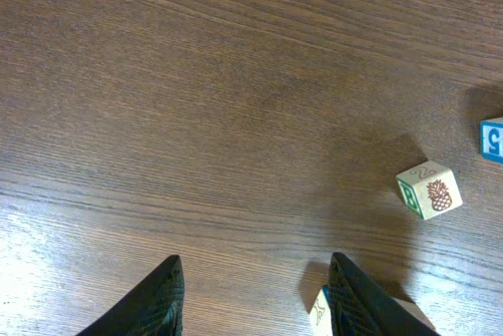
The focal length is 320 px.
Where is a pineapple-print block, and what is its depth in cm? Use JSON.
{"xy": [429, 189], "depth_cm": 23.4}
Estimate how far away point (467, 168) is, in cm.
26.4
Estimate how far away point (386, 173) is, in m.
0.262
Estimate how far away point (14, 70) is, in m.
0.237
